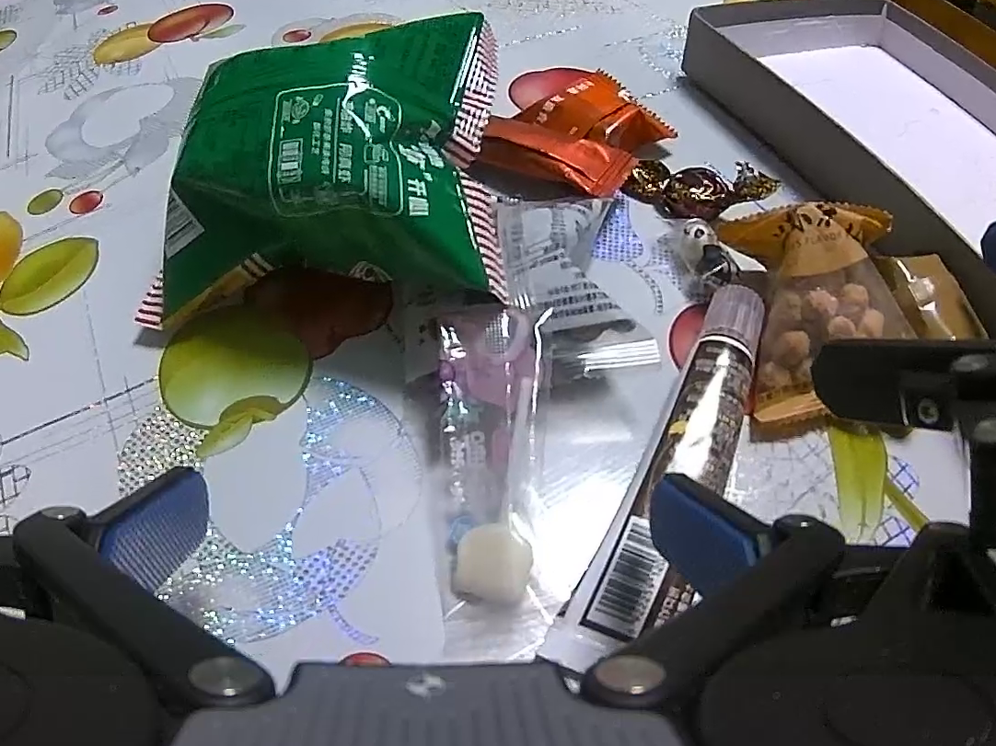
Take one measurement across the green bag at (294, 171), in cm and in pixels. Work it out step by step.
Actual size ~ 9.8 cm
Edge pixels: (170, 181), (474, 158)
Apparent size = sqrt((474 - 170)**2 + (181 - 158)**2) = 305 px
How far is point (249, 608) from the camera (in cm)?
16.9
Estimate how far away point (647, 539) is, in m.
0.171
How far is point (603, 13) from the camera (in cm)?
39.5
